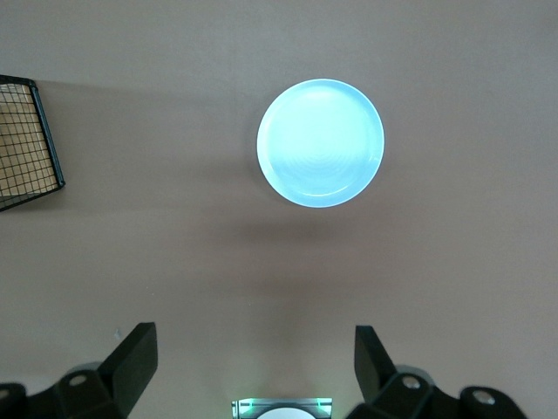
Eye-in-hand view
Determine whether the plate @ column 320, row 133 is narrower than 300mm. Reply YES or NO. YES
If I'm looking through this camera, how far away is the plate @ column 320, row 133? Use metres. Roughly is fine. 0.50
